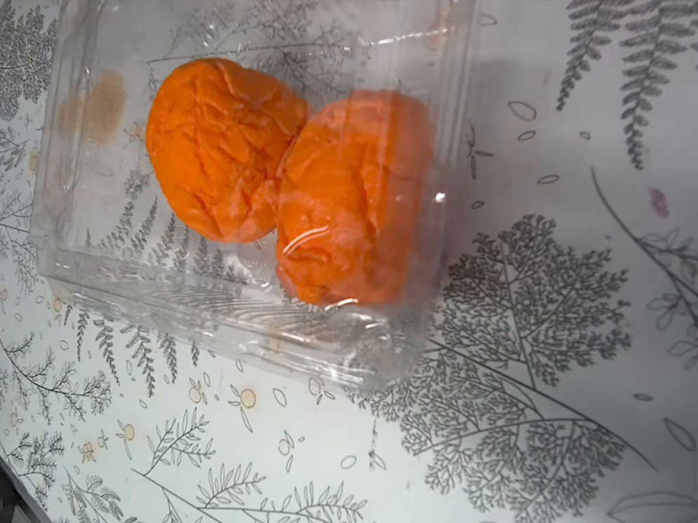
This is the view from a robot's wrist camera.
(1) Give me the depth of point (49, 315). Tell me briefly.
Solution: The z-distance from the camera to point (49, 315) is 28.4 cm.
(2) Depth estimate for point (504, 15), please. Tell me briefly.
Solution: From the viewpoint of this photo, point (504, 15) is 17.5 cm away.
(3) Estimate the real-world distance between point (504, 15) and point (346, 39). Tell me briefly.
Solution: The segment joining point (504, 15) and point (346, 39) has a length of 6.0 cm.
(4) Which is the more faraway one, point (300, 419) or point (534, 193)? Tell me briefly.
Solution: When point (300, 419) and point (534, 193) are compared by camera distance, the farther is point (300, 419).
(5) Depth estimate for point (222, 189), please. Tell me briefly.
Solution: From the lens, point (222, 189) is about 15.6 cm away.
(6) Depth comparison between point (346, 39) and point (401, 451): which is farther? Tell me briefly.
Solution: Between point (401, 451) and point (346, 39), the one that lies farther from the camera is point (346, 39).
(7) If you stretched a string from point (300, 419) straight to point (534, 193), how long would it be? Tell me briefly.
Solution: A string stretched from point (300, 419) to point (534, 193) would measure 11.6 cm.
